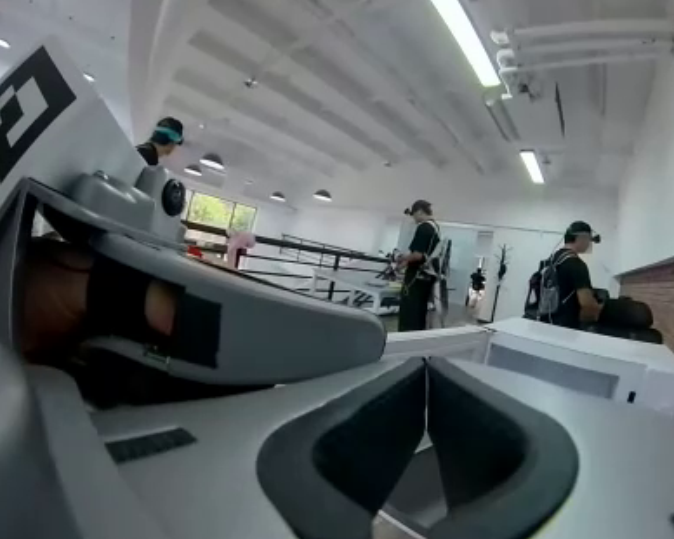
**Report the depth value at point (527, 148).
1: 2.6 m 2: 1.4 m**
1

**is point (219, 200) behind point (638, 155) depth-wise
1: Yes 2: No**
1

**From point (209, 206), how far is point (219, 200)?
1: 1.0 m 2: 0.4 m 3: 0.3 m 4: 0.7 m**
3

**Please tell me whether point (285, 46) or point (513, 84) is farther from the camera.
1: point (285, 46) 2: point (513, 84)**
1

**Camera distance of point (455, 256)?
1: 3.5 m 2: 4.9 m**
2

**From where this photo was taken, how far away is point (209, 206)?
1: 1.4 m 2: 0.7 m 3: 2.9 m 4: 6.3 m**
4

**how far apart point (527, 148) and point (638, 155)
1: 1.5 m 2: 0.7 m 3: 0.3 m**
1

